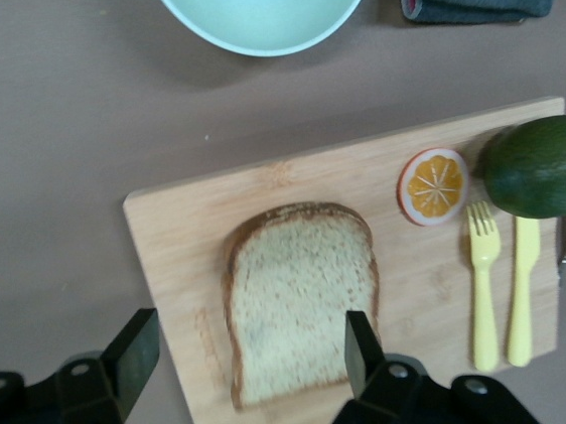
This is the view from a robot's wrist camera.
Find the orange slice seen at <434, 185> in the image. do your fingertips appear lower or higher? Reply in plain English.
The fingertips are lower in the image.
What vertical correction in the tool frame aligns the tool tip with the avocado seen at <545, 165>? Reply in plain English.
It's 6.2 cm up.
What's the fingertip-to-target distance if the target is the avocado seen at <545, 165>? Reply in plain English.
I'd put it at 20.4 cm.
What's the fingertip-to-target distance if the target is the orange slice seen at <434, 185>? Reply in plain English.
I'd put it at 18.0 cm.
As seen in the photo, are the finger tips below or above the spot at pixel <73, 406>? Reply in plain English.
The finger tips appear above the spot at pixel <73, 406> in the photo.
